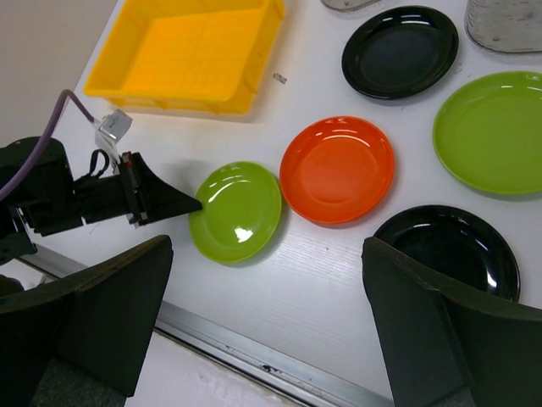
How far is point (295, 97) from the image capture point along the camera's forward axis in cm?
51.2

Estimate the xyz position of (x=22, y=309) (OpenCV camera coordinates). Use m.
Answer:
(-0.053, 0.022, 0.067)

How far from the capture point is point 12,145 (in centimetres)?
35.1

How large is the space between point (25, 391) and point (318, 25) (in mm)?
586

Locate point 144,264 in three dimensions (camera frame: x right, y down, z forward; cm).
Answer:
(-4.8, 2.3, 11.9)

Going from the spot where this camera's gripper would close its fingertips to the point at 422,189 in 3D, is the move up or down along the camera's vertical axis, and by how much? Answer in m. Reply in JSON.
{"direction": "up", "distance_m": 0.033}

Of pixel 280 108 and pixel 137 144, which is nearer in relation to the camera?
pixel 280 108

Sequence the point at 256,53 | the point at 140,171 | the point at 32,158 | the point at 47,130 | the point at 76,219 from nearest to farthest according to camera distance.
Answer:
the point at 32,158, the point at 47,130, the point at 76,219, the point at 140,171, the point at 256,53

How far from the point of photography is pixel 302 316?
0.405 meters

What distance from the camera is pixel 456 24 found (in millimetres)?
443

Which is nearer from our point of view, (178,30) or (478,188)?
(478,188)

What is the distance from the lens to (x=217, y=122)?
0.560m

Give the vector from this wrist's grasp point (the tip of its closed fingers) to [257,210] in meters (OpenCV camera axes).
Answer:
(-0.024, -0.006, 0.321)

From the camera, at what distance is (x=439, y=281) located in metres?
0.091

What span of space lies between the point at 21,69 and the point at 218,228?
1.890ft

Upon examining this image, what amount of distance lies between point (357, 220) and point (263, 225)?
12.6 cm

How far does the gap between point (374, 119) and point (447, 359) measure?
41.3 cm

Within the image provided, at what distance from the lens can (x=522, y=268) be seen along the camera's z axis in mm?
333

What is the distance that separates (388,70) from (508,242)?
26.5cm

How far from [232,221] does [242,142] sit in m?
0.131

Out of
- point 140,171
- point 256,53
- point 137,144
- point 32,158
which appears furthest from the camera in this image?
point 137,144

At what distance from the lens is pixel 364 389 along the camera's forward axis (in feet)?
1.164

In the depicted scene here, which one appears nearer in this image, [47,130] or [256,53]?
[47,130]

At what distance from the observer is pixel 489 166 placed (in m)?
0.371

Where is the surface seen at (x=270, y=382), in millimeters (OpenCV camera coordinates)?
(-10, 216, 394)

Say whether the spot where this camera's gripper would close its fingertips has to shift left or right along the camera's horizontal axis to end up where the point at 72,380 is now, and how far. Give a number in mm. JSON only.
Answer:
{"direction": "left", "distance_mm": 44}

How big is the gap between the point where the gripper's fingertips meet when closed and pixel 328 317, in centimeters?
27.8
